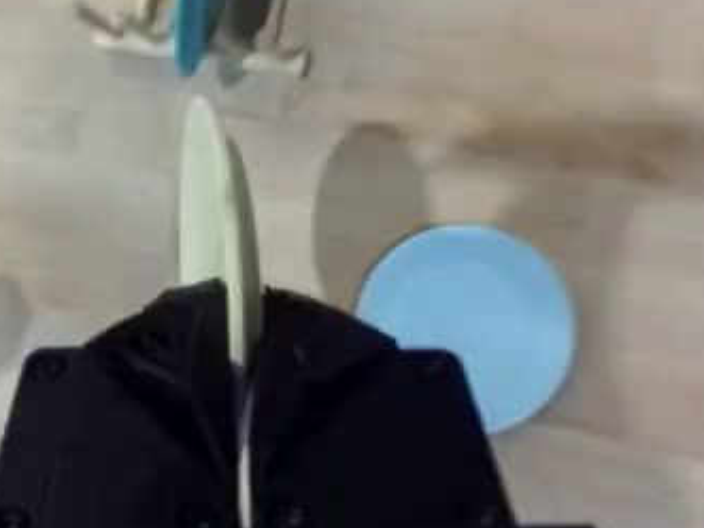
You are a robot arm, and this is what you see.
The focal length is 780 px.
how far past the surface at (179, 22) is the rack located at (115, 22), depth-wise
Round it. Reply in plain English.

The range offset of the rack located at (115, 22) beyond the surface at (179, 22) is 11 centimetres.

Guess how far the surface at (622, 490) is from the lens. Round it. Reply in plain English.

The range from the camera to the surface at (622, 490) is 45 centimetres.

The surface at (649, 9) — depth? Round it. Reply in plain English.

In camera coordinates, the surface at (649, 9) has a depth of 43 centimetres.

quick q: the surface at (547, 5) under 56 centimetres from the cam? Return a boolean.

true

